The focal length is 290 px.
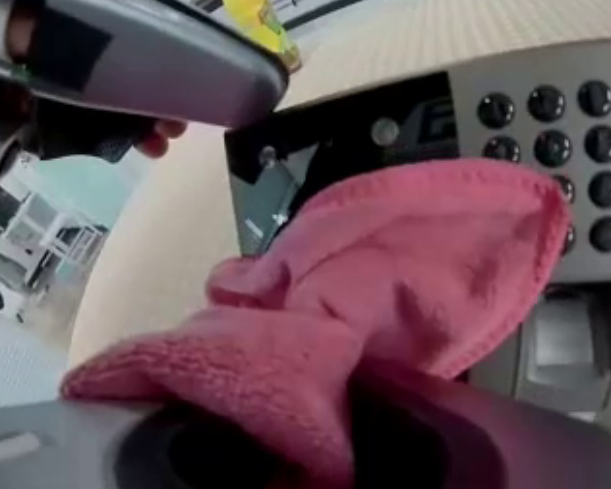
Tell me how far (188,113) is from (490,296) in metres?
0.106

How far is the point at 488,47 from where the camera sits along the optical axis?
24.8 centimetres

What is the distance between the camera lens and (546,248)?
0.204 feet

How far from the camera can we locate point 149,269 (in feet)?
1.167

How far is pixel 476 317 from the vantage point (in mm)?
68

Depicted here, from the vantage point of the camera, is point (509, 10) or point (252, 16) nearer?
point (509, 10)

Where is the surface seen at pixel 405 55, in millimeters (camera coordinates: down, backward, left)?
(-249, -325, -131)

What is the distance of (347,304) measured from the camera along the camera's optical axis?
0.074 meters

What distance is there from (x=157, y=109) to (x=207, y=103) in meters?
0.017

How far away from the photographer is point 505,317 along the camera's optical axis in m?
0.067

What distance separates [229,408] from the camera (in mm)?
60

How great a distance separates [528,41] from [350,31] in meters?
0.371

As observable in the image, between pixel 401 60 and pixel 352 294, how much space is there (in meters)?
0.367

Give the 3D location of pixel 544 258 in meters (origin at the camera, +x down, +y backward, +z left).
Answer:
(0.005, -0.063, -0.061)

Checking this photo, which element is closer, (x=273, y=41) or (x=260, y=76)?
(x=260, y=76)

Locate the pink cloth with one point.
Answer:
[395, 261]

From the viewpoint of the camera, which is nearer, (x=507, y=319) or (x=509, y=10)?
(x=507, y=319)

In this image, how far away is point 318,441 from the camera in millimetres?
61
